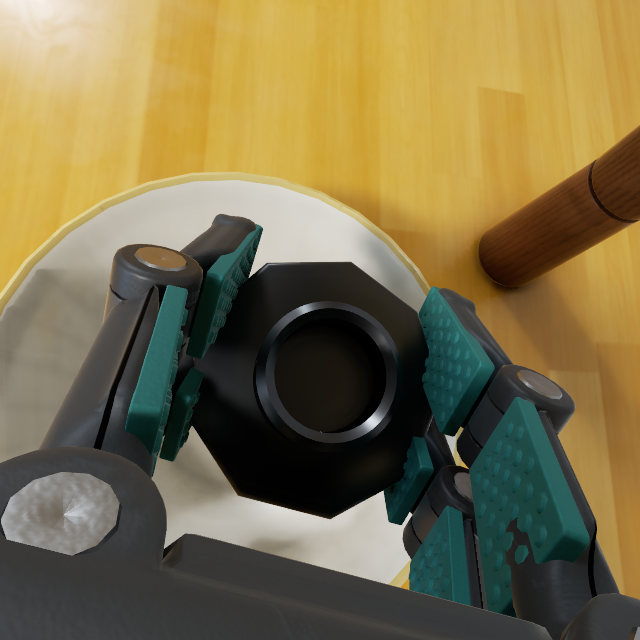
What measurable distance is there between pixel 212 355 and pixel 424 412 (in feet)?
0.185

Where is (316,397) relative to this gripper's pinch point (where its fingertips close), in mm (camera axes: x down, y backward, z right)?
(9, 17, -1)

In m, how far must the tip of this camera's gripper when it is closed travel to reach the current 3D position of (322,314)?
0.026

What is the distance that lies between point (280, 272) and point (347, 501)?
6.0cm

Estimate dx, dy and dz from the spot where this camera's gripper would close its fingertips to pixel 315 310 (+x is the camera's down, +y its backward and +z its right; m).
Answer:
(-0.012, 0.024, -0.001)

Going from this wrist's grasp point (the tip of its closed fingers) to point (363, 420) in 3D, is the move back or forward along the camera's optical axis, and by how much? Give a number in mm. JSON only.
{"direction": "back", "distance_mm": 24}

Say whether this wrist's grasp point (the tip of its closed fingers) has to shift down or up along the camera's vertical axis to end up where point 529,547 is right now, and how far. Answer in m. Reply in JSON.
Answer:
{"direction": "down", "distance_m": 0.021}

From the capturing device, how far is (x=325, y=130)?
1.249ft

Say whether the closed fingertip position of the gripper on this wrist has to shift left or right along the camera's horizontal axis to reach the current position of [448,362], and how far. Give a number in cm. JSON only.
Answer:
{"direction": "right", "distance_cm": 3.1}

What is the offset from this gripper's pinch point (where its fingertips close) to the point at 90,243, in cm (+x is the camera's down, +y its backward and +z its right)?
(-4.8, -10.0, -11.5)

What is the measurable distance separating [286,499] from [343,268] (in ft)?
0.198

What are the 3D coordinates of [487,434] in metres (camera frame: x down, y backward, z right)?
(0.023, -0.094, 0.034)

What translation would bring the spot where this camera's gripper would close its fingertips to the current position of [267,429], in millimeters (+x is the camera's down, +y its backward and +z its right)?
(17, 19, -13)

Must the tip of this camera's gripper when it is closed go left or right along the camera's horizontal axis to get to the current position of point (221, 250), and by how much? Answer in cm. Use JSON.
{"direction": "left", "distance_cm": 2.1}

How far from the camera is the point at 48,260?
0.214 meters

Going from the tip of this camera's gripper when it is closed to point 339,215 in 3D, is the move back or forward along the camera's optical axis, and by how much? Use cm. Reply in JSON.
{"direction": "forward", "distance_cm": 11.8}

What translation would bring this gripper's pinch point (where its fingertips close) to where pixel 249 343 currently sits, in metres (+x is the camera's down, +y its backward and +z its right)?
(-0.004, 0.015, -0.018)

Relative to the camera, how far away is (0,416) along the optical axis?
20.7cm

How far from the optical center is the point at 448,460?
0.114 metres

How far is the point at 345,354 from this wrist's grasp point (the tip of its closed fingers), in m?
0.015
